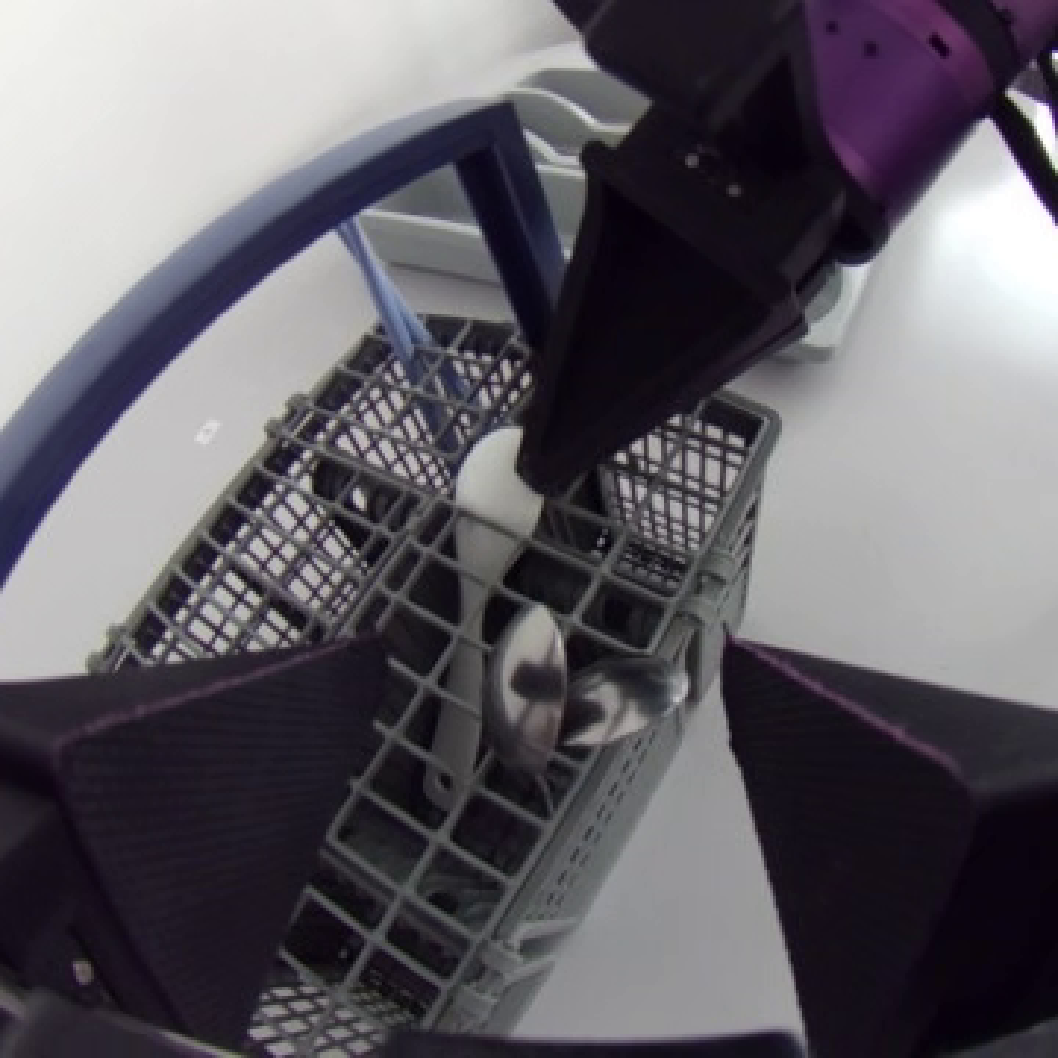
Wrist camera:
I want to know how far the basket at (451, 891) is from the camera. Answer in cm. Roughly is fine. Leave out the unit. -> 12
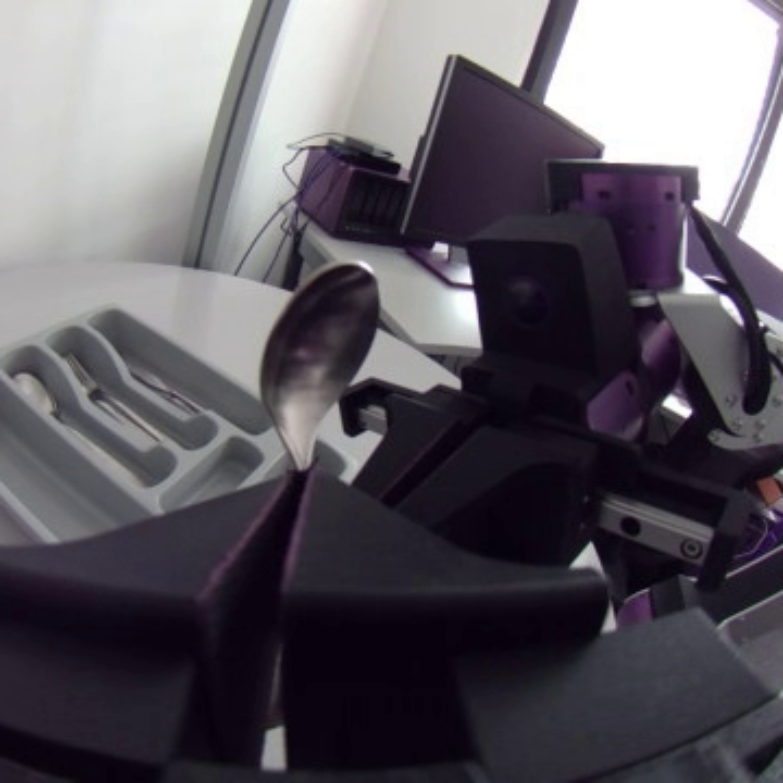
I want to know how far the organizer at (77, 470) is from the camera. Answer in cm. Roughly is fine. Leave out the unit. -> 38
